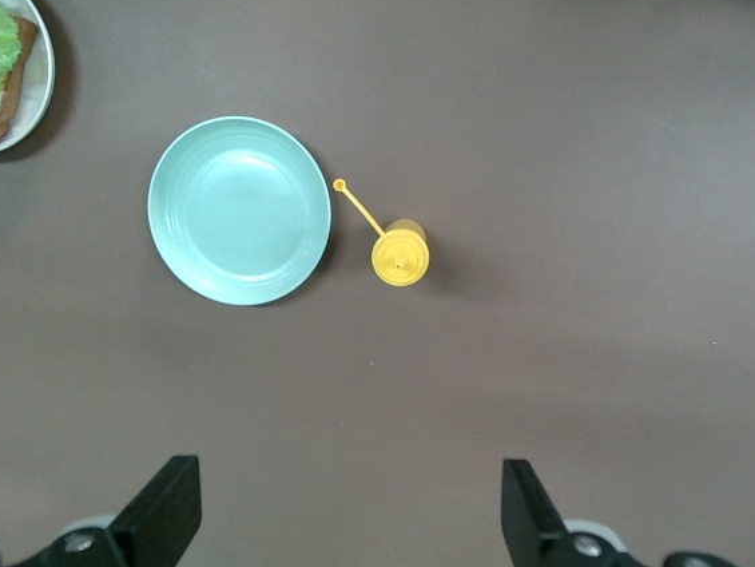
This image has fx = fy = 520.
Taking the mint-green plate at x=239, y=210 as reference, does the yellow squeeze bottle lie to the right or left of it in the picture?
Right
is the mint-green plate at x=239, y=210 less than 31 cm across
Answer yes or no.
Yes
